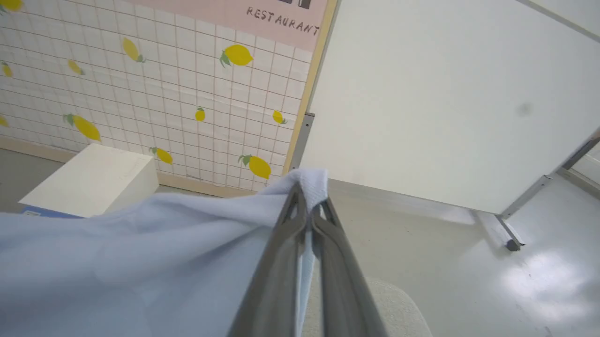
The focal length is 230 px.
Between the plain white panel at [445, 93] and point [493, 266], the one more in the foreground is the plain white panel at [445, 93].
Looking at point [480, 206] and point [107, 165], the one further back is point [480, 206].
Of point [174, 99] and point [180, 184], the one farther from the camera is point [180, 184].
The camera is separated from point [528, 272] by 1016 millimetres.
